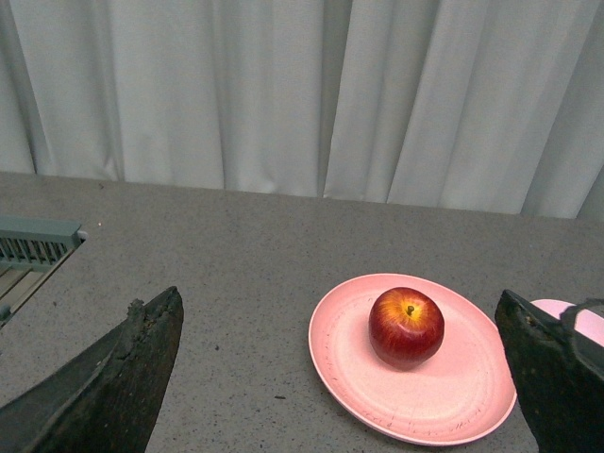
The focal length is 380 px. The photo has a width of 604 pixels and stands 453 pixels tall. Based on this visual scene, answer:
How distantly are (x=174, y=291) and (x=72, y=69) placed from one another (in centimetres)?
73.8

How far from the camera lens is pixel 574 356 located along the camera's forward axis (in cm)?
7.3

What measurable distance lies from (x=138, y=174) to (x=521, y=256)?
726mm

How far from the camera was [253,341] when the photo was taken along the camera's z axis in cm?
44.3

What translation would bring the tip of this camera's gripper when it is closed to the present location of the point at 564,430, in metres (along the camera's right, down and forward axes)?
(0.044, 0.022, -0.025)

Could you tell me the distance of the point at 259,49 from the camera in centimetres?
61.5

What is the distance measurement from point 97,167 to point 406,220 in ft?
2.049

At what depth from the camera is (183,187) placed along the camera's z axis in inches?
29.95

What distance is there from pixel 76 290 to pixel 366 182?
516 mm

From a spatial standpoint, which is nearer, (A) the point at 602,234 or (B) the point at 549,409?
(B) the point at 549,409

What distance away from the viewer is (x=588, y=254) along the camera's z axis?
0.639 metres

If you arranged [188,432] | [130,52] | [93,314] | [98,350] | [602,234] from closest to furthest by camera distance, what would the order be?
[98,350], [188,432], [93,314], [130,52], [602,234]

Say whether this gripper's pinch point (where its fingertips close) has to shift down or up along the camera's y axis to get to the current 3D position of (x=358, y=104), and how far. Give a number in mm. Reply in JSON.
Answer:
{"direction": "up", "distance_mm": 236}

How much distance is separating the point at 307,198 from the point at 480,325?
397mm

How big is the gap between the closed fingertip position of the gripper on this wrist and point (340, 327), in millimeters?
367

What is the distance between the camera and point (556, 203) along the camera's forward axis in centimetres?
73.3

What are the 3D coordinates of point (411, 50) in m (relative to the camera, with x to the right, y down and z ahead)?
(0.178, -0.293, 0.604)

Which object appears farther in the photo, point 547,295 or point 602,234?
point 602,234

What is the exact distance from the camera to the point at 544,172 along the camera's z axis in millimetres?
713

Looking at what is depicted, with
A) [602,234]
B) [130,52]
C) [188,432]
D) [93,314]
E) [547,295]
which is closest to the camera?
[188,432]

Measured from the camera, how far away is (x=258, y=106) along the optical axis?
668 mm

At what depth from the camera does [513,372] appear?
9.1 cm

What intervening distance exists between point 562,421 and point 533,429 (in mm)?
12

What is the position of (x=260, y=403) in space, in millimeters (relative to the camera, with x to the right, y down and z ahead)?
(-42, 172, 377)

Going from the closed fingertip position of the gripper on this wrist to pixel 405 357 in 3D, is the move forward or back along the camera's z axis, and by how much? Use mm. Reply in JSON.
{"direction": "forward", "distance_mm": 280}

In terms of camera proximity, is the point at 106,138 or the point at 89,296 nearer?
the point at 89,296

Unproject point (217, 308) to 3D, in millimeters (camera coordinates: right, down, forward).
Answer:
(-108, 98, 486)
